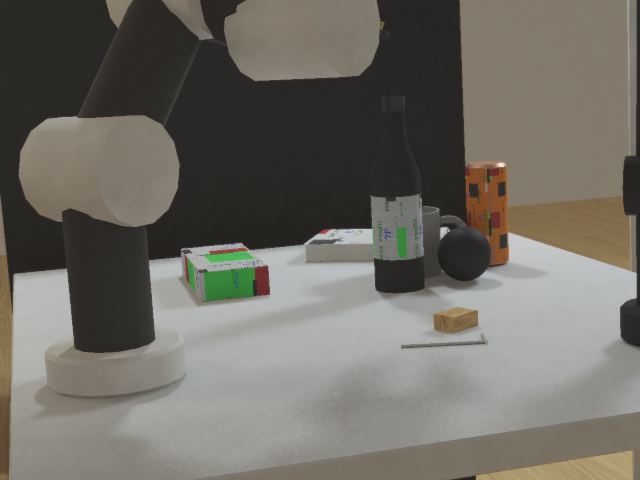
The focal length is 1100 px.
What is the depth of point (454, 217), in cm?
140.4
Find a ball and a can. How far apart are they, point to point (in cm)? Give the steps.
Ball: pixel (464, 253), depth ≈ 131.7 cm
Can: pixel (489, 206), depth ≈ 141.4 cm
Difference across the image ≈ 7.5 cm
Depth difference = 141.4 - 131.7 = 9.7 cm
Straight-line distance = sqrt(difference across the image^2 + depth difference^2) = sqrt(7.5^2 + 9.7^2) = 12.3 cm
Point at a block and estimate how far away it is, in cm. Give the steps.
Location: (455, 319)
Edges: (434, 320), (477, 320)
Apparent span = 477 - 434 = 43 px
Real span ≈ 4.5 cm
Depth = focal length * real span / apparent span = 1100 * 4.5 / 43 = 115.1 cm
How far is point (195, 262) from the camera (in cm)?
137.8
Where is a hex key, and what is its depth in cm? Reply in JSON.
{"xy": [447, 343], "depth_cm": 105.7}
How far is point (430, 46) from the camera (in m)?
1.818
